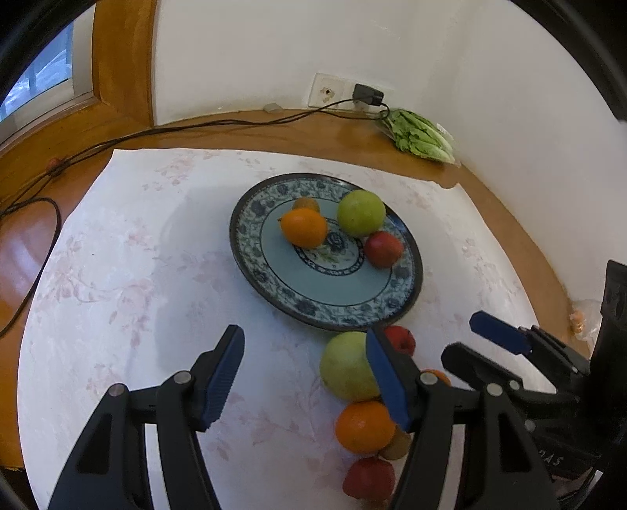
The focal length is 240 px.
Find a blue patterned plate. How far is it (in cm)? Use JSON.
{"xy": [325, 302], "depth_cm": 17.6}
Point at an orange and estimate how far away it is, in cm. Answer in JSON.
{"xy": [365, 427], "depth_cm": 10.7}
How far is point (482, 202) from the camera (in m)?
0.428
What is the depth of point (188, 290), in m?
0.160
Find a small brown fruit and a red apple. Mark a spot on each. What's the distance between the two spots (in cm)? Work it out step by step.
Small brown fruit: at (306, 203), depth ≈ 20.5 cm
Red apple: at (382, 248), depth ≈ 19.3 cm
Difference in the image plane ≈ 7.5 cm
Depth difference = 20.5 - 19.3 = 1.2 cm
Distance = √(difference in the image plane² + depth difference²) = √(7.5² + 1.2²) = 7.6 cm
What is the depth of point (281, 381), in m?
0.141
